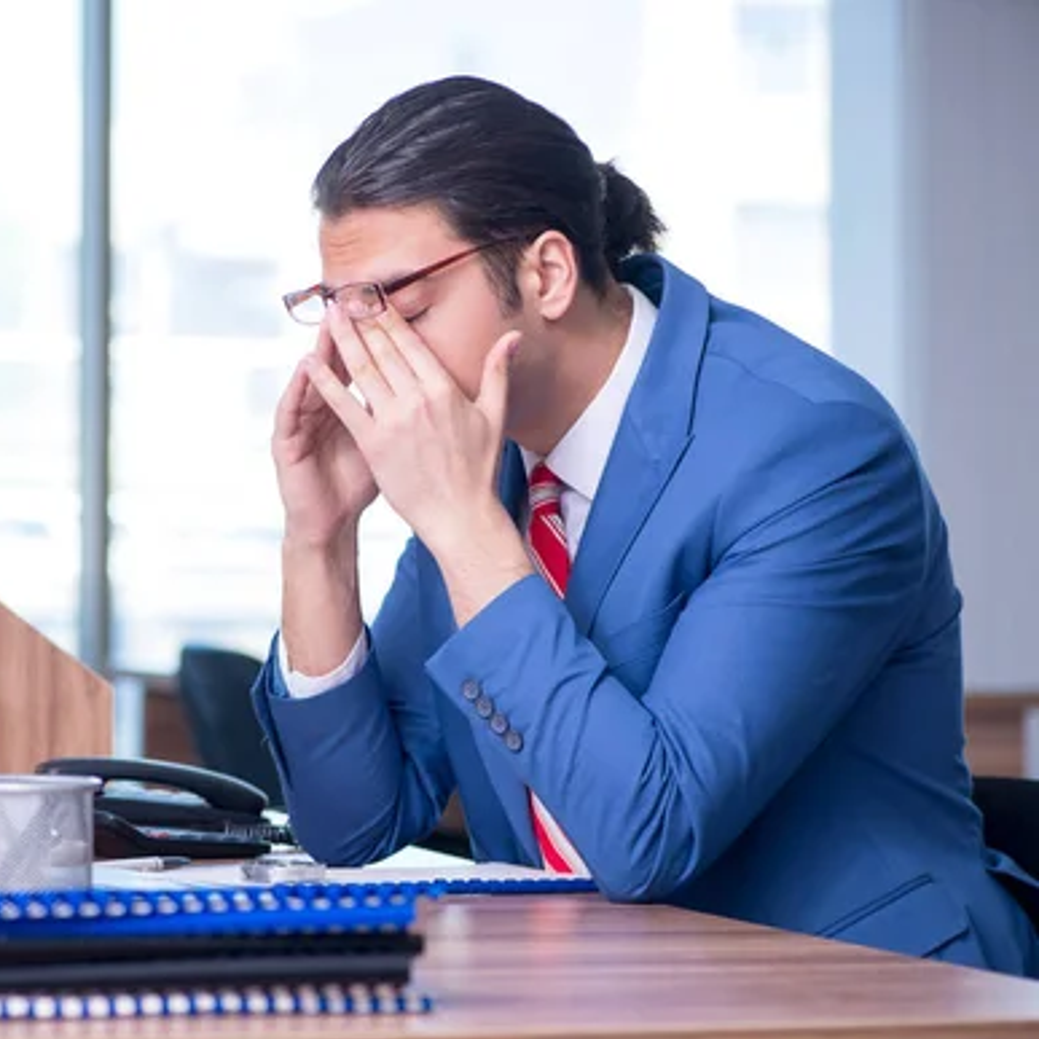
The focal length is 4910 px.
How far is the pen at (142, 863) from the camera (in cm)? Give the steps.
Opposite edges: (94, 864), (189, 864)
True size across the view ≈ 7.4 cm
Size in the image = 189 − 94 = 95 px
Depth = focal length × true size / size in the image = 4910 × 7.4 / 95 = 382.5 cm
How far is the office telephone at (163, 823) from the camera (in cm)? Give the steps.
Opposite edges: (38, 767), (291, 841)
True size across the view ≈ 21.8 cm
Size in the image = √((291 − 38)² + (841 − 767)²) = 264 px
Depth = focal length × true size / size in the image = 4910 × 21.8 / 264 = 405.4 cm
